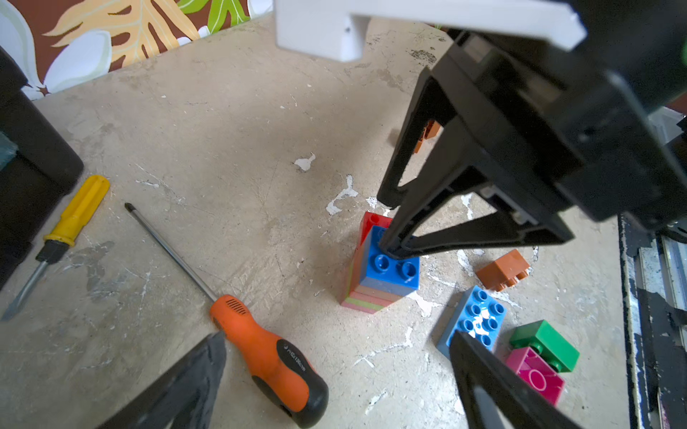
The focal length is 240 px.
Relative to the yellow-handled screwdriver at (79, 210), the gripper is on the right.
Direction to move the gripper sideways, toward the orange screwdriver at (284, 376): left.
From the orange screwdriver at (284, 376), the spot where the blue brick at (478, 317) is lies, in the camera's frame, 157 mm to the right, 15 mm up and 51 mm forward.
Vertical direction of the yellow-handled screwdriver at (79, 210) from the orange screwdriver at (284, 376) in the frame: up
